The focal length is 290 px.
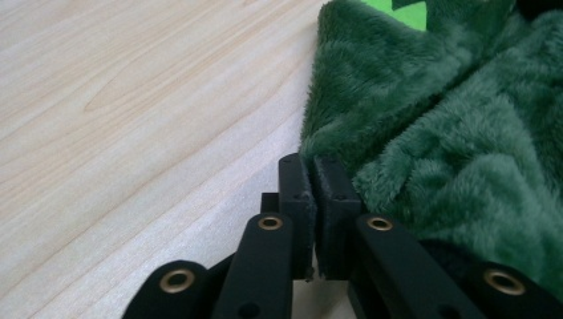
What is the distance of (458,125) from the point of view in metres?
0.091

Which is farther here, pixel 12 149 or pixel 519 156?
pixel 12 149

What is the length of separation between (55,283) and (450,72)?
15.9 centimetres

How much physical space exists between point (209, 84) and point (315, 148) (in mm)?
70

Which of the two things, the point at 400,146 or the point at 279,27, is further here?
the point at 279,27

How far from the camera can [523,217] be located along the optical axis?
0.251 feet

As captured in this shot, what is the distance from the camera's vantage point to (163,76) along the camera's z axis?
141 millimetres

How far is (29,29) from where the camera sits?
0.510ft

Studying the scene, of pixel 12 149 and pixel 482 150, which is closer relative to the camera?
pixel 482 150

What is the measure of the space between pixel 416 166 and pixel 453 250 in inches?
1.04

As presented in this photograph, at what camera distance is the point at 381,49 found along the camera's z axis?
10.7 cm

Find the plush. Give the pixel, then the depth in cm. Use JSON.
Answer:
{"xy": [450, 120], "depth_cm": 9.2}

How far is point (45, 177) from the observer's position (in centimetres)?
11.8

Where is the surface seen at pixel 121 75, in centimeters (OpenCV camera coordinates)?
(-7.9, -4.2, 14.2)

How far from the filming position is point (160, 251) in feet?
0.346

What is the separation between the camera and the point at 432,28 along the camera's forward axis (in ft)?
0.376

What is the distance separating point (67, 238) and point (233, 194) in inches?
2.51

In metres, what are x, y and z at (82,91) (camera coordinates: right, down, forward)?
(-0.096, -0.033, 0.138)
